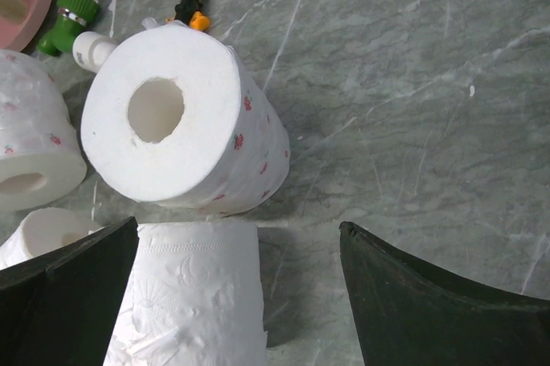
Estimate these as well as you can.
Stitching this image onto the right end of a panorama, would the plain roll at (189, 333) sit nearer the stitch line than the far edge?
Yes.

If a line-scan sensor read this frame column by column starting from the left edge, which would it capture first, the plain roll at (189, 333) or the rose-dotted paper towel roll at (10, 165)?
The rose-dotted paper towel roll.

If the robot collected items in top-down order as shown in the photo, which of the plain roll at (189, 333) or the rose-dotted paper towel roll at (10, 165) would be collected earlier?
The rose-dotted paper towel roll.

